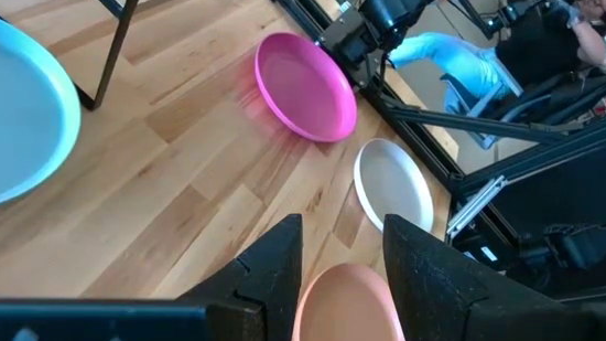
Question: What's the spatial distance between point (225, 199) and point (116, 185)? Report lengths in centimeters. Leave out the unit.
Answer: 11.3

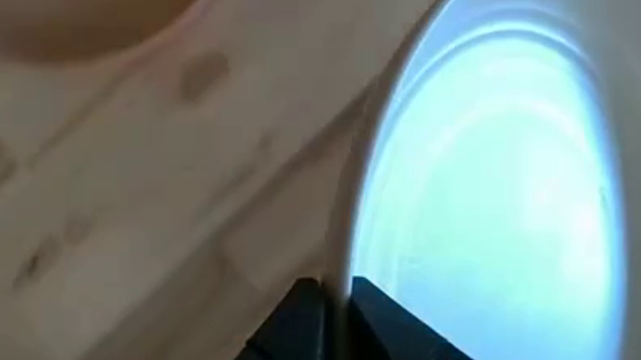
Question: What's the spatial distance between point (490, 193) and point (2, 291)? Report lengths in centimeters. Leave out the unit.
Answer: 24.7

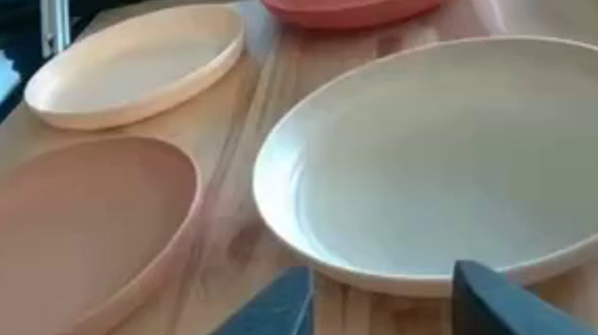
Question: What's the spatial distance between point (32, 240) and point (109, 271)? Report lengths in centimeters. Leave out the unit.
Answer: 7.5

